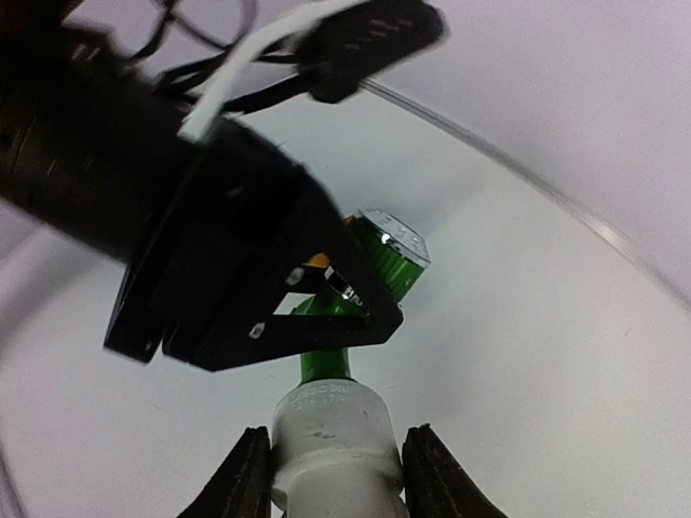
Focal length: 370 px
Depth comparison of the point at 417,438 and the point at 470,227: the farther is the point at 470,227.
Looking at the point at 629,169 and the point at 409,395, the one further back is the point at 629,169.
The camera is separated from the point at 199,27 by 44.6 centimeters.
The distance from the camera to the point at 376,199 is 42.4 centimeters.
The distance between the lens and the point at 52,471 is 25.4 centimeters.
